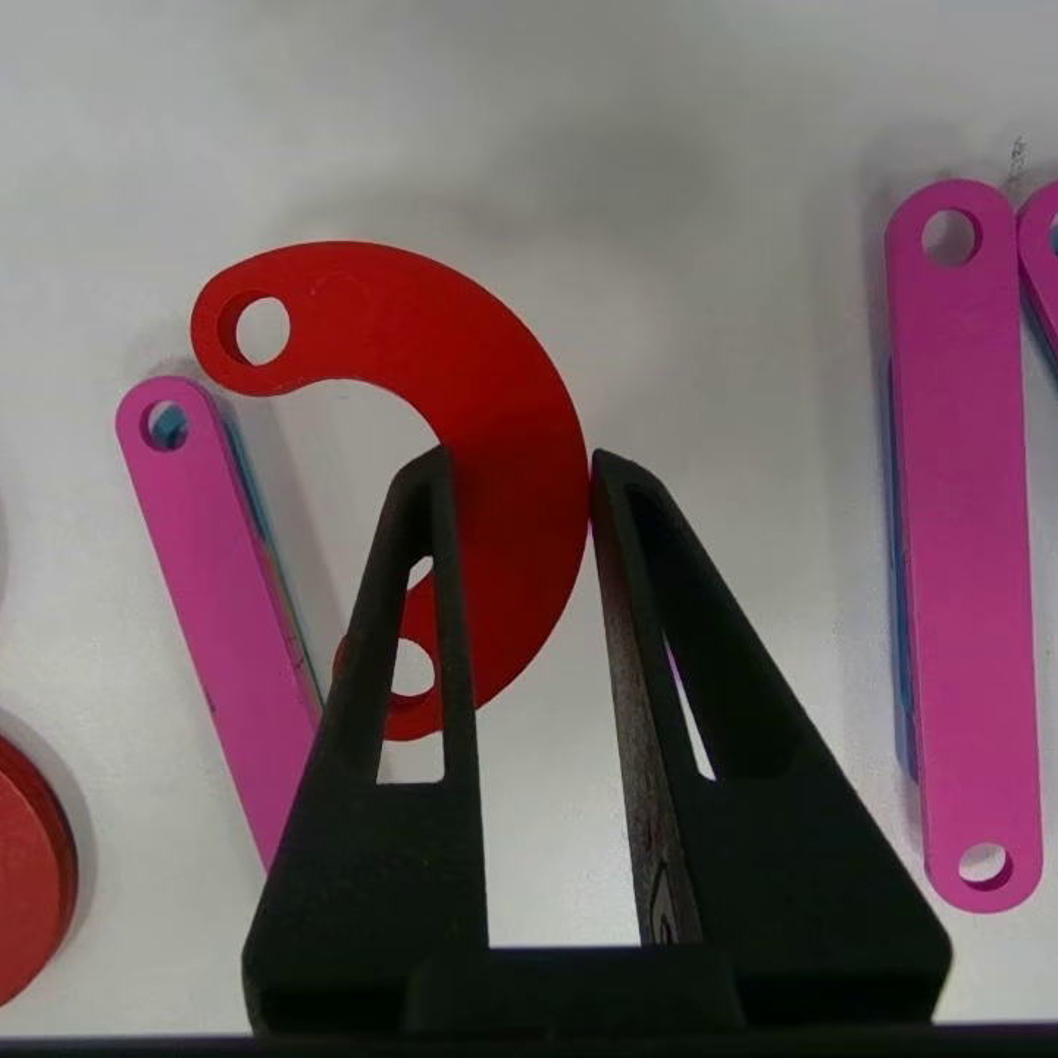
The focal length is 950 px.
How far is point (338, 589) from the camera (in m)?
0.19
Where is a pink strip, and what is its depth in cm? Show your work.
Position in the image: (219, 589)
Edge pixels: (182, 630), (284, 596)
Size in pixels = sqrt((284 - 182)^2 + (630 - 596)^2) = 108 px
Real size ≈ 2.2 cm
Distance = focal length * real size / size in pixels = 950 * 2.2 / 108 = 19.4 cm
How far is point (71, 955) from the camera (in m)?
0.21
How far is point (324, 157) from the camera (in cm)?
17.7
